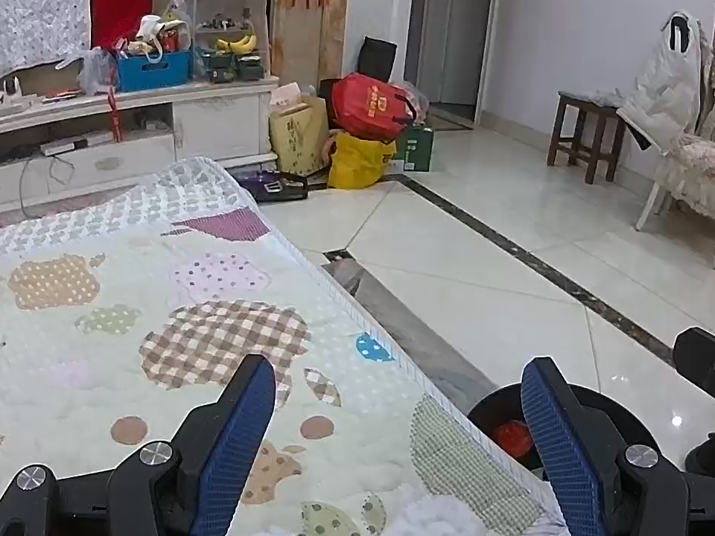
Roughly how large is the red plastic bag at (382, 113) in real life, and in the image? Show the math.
Physical span ≈ 38.2 cm
Endpoints: (330, 95), (411, 124)
Span in the image = √((411 − 330)² + (124 − 95)²) = 86 px
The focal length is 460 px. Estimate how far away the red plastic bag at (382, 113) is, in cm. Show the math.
Distance = focal length × physical span / span in the image = 460 × 38.2 / 86 = 204.3 cm
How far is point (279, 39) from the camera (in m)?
1.96
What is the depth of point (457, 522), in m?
0.22
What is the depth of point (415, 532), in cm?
21.5
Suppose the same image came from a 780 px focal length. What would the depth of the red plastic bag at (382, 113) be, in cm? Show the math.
Distance = focal length × physical span / span in the image = 780 × 38.2 / 86 = 346.5 cm
